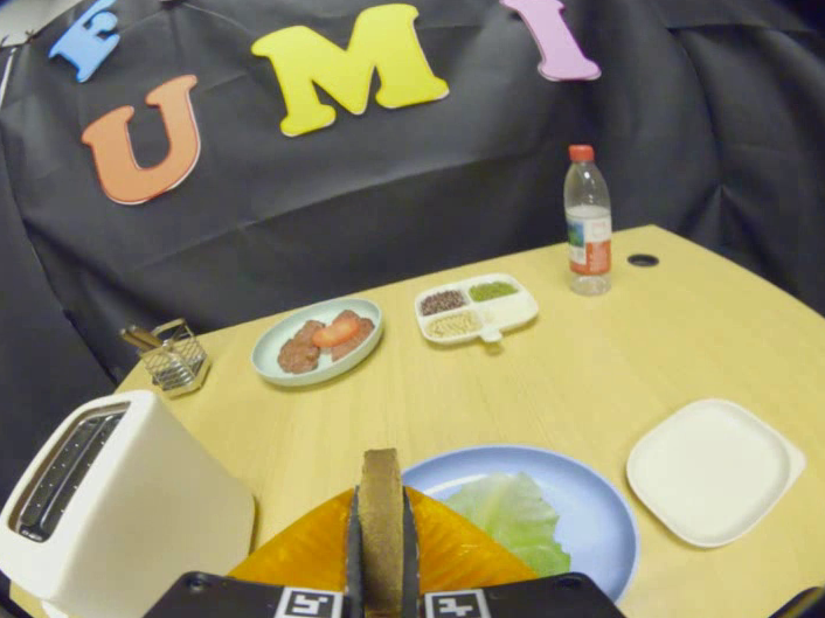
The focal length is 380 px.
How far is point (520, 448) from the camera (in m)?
0.261
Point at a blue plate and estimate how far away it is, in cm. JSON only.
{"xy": [597, 519], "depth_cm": 20.1}
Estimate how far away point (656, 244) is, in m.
0.601
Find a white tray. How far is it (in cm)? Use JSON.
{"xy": [504, 311], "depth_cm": 49.8}
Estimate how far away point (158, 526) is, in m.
0.159
